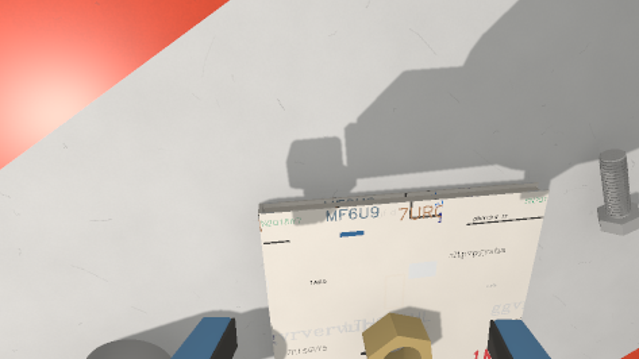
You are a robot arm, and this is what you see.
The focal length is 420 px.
Work out how far the bolt located at column 616, row 196 is from the camera's viewpoint. (Unit: mm) A rough figure will do.
=> Somewhere near 194 mm.
How far is the bolt located at column 616, row 196 from the book located at column 404, row 271? (Unit: mm) A rough figure will do.
=> Roughly 113 mm in a straight line.
Is the separation between the book located at column 404, row 271 and the camera under 100 mm?
=> No
What's the 3D distance the spot at pixel column 322, row 308 to the spot at pixel column 431, row 147? (Unit: mm) A rough figure will do.
=> The distance is about 95 mm.
Where along the depth axis is the spot at pixel column 635, row 163, counting from the camera? (Unit: mm) A rough figure will do.
=> Looks like 203 mm.
What is the depth value of the spot at pixel column 322, row 308? (Unit: mm) A rough figure will do.
=> Looks like 207 mm.
